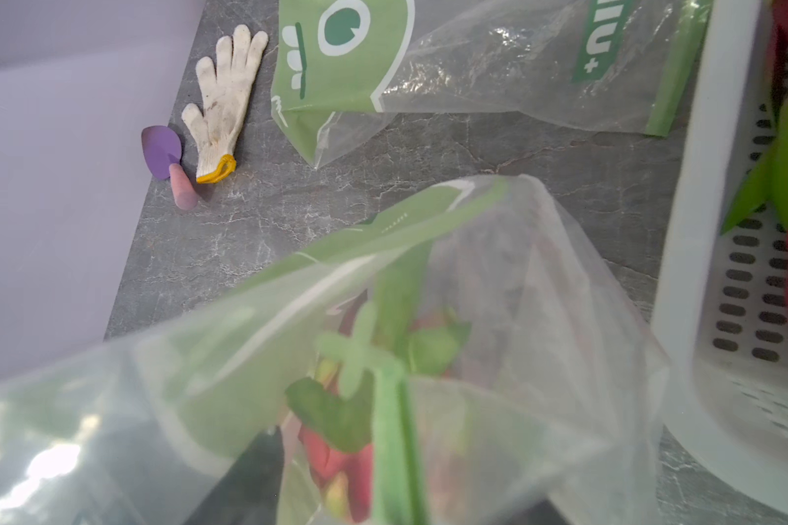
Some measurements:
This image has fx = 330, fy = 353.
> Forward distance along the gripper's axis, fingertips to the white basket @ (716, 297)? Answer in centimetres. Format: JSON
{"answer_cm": 10.4}
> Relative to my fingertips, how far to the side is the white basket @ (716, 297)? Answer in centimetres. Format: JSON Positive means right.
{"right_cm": 20.1}
